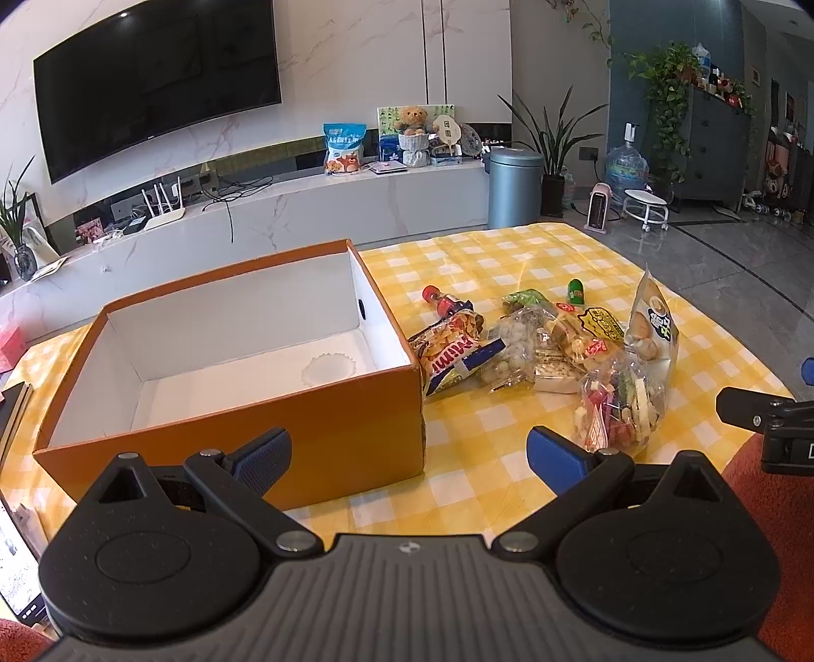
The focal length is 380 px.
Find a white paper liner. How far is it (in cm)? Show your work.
Position in the image: (328, 365)
Edge pixels: (301, 375), (353, 361)
Span in the image = √((353 - 301)² + (375 - 361)²) = 54 px
Real span ≈ 5.6 cm
Depth = focal length × real span / span in the image = 380 × 5.6 / 54 = 39.4 cm
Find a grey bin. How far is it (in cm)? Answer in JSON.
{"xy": [514, 189], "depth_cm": 152.3}
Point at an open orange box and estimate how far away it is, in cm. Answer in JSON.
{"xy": [326, 433], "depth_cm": 23.4}
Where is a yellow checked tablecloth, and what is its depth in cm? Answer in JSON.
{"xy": [509, 255], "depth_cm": 60.5}
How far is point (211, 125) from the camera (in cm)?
132.2
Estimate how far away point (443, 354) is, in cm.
35.6
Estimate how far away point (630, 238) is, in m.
1.706
